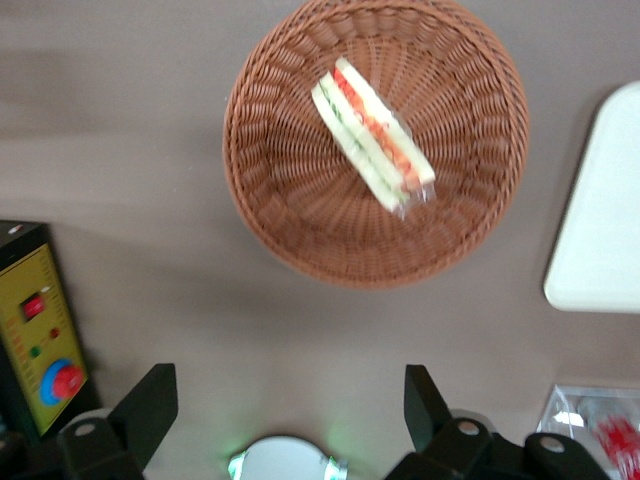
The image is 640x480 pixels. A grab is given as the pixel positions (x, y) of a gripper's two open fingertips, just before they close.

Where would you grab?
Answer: [[349, 192], [434, 131]]

